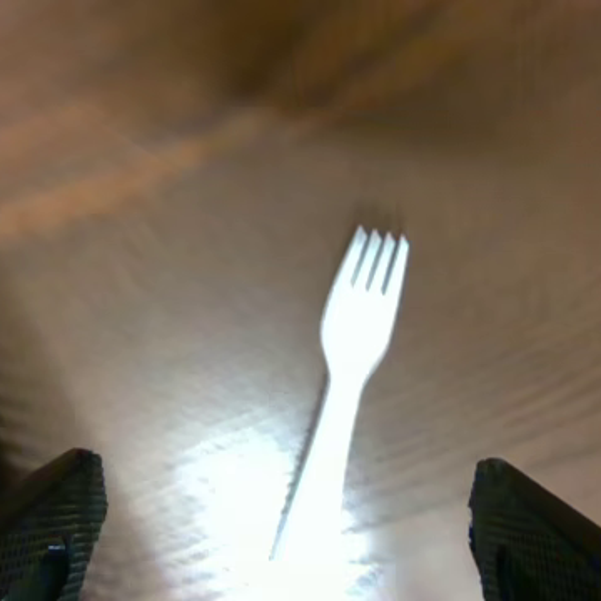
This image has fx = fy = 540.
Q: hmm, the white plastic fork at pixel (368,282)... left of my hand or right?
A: Right
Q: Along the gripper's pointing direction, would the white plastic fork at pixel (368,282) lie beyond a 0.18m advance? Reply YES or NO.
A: NO
